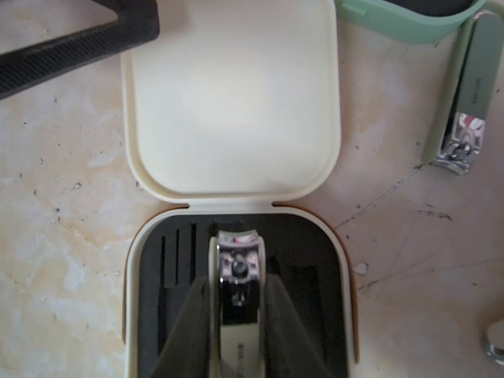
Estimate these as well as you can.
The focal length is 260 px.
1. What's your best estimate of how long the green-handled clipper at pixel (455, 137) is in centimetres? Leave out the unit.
8.9
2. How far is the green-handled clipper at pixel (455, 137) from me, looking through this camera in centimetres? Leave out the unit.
12.2
